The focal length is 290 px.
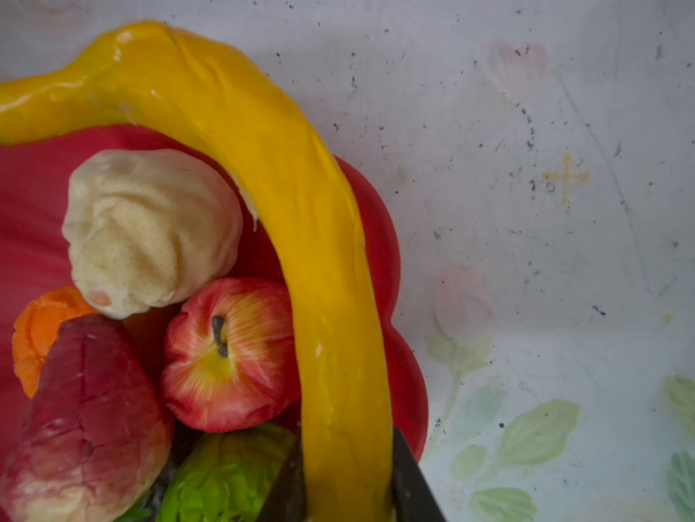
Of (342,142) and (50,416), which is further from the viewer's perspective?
(342,142)

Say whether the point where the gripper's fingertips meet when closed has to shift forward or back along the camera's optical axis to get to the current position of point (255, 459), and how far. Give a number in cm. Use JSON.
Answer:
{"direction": "forward", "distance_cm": 2.5}

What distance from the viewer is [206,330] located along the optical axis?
11.4 cm

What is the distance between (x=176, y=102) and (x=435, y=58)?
156 millimetres

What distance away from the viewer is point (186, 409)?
11.2 cm

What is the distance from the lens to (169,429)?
0.11m

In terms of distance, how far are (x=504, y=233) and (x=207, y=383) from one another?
170 mm

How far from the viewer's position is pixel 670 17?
0.17 meters

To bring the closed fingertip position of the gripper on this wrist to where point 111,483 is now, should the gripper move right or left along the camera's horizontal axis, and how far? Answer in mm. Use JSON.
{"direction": "left", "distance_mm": 75}

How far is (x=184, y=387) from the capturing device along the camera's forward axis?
0.11 m

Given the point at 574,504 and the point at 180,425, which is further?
the point at 574,504

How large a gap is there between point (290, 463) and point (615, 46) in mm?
253

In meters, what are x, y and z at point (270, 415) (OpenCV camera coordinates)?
(-0.031, 0.057, 0.114)

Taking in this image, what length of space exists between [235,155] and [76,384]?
95 millimetres

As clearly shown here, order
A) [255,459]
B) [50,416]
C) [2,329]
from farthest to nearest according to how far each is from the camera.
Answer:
1. [2,329]
2. [255,459]
3. [50,416]

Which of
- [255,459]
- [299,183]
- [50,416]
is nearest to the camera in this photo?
[299,183]

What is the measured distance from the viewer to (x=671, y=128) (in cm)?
16.9

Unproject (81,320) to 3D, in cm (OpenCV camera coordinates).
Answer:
(-10.5, 2.2, 11.5)

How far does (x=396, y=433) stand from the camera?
0.08 m

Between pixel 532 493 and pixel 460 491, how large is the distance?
0.04 meters

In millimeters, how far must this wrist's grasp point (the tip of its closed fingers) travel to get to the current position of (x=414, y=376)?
44

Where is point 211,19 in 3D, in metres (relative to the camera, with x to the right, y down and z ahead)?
(-0.083, -0.136, 0.184)

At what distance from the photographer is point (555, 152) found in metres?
0.17

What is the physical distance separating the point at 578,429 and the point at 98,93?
0.868ft

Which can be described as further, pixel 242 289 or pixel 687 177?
pixel 687 177

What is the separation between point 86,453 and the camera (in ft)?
0.29

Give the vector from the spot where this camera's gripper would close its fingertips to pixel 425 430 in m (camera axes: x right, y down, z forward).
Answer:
(0.035, 0.014, 0.032)
